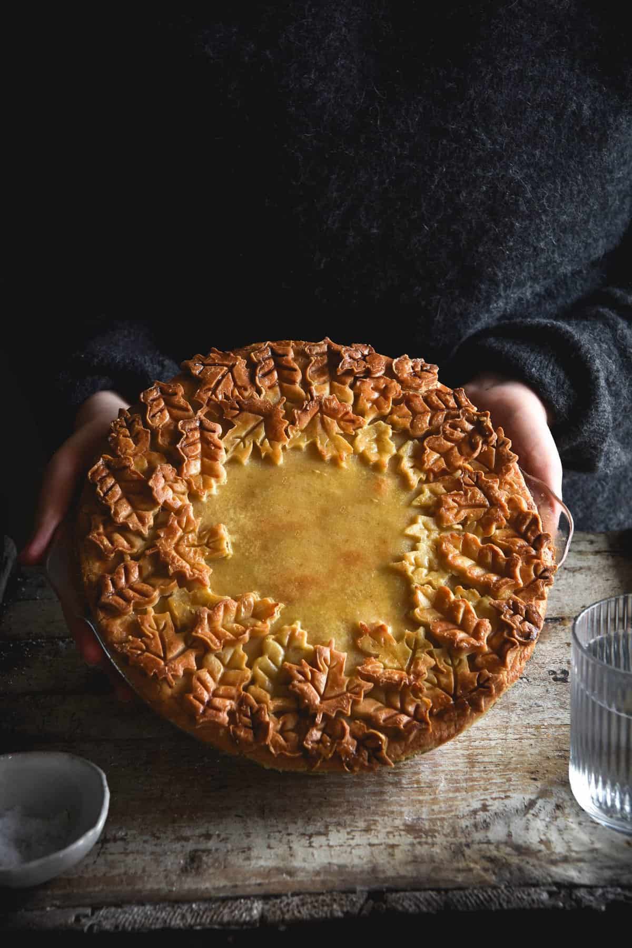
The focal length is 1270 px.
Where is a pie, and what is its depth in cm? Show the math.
Position in the image: (312, 554)
Opposite edges: (85, 486), (539, 623)
Apparent span = √((539 - 85)² + (623 - 486)²) = 474 px
True span ≈ 26.0 cm
Distance = focal length × true span / apparent span = 1270 × 26.0 / 474 = 69.7 cm
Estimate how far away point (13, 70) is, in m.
0.819
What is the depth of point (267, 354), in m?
0.776
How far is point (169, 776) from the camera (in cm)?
68.2
